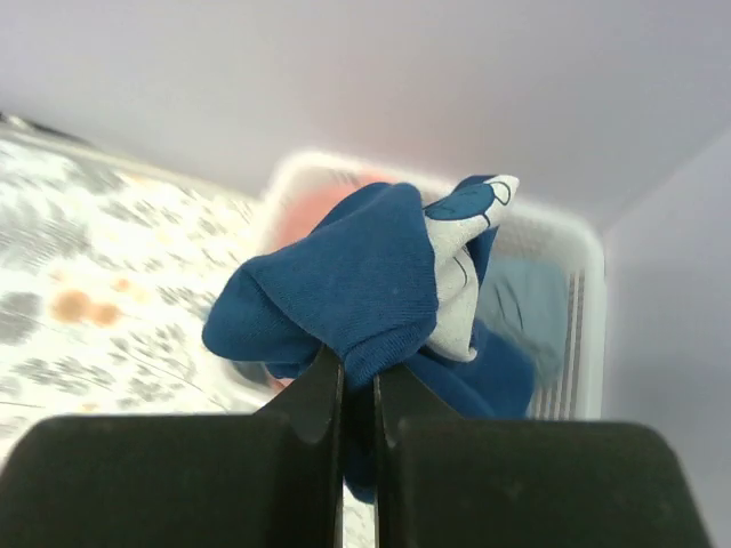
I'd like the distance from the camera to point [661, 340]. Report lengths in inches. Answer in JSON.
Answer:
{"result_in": 13.7}
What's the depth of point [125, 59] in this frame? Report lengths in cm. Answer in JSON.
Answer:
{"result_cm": 42.8}
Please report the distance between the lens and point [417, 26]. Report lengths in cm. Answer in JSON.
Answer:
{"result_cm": 31.7}
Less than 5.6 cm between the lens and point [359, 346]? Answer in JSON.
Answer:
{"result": false}
